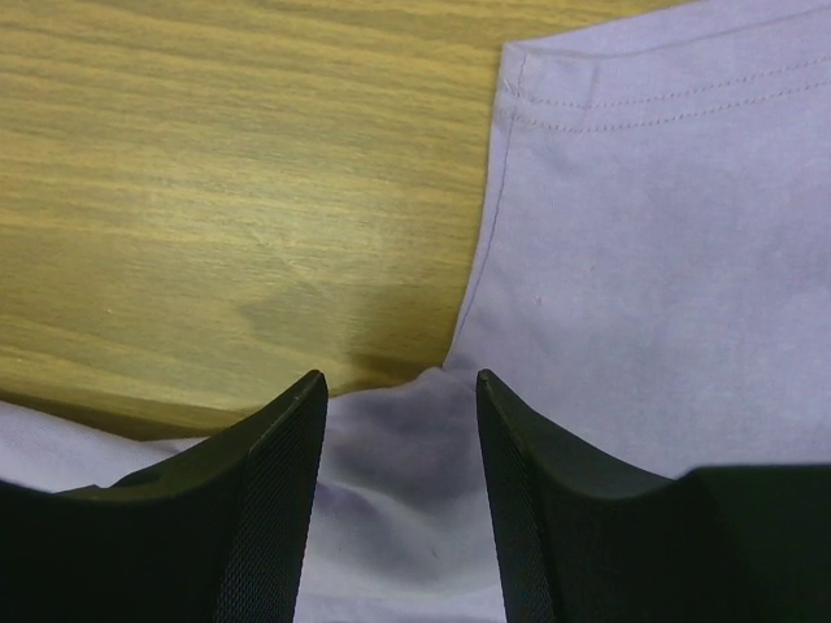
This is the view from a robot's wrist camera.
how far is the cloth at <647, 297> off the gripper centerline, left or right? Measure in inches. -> My estimate is 3.1 inches right.
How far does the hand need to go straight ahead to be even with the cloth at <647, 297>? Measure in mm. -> Looks like 25 millimeters.
